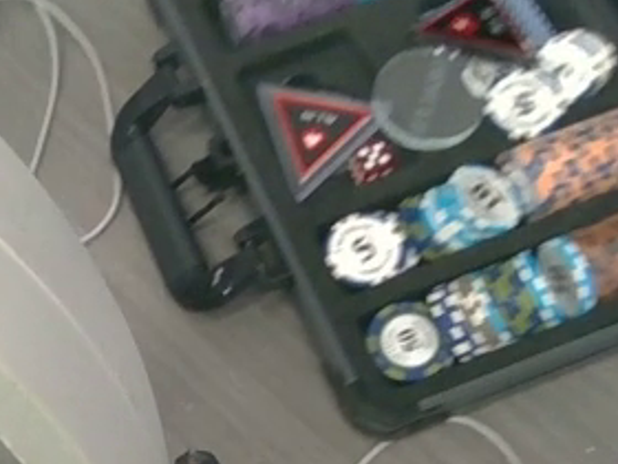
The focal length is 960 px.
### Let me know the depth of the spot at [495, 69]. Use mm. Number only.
538

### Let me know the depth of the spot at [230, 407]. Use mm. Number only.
502

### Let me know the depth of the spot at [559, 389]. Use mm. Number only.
517

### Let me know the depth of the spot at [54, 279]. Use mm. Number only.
103

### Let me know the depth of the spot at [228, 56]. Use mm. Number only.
538

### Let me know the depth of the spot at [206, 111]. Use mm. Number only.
535

